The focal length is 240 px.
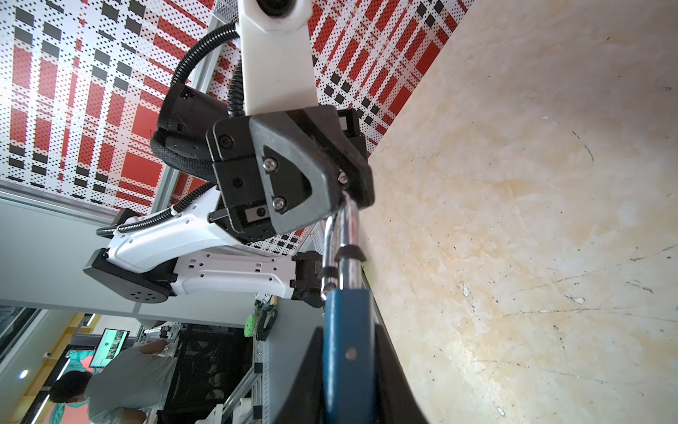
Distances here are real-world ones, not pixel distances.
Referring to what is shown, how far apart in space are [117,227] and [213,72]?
34.9 cm

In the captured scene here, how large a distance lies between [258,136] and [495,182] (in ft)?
1.154

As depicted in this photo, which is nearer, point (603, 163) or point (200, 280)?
point (603, 163)

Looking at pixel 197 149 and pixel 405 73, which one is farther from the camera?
pixel 405 73

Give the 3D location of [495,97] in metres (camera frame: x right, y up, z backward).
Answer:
(0.254, 0.172, -0.397)

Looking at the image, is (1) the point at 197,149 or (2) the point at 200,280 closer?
(1) the point at 197,149

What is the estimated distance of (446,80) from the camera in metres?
0.506

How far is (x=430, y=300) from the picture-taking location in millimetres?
375

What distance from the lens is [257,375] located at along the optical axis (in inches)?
29.38

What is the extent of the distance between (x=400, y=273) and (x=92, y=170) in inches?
28.68

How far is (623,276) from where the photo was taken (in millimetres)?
224

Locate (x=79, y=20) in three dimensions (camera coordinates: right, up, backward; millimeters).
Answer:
(-471, 312, -423)

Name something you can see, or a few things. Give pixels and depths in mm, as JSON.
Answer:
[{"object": "shackle", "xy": [346, 227], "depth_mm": 83}, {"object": "held blue padlock", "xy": [348, 330], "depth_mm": 64}]

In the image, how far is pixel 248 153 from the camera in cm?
14.0

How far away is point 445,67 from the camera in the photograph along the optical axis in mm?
522

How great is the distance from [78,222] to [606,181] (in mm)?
1005

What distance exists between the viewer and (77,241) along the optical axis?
61.9cm

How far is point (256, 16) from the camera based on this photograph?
118mm
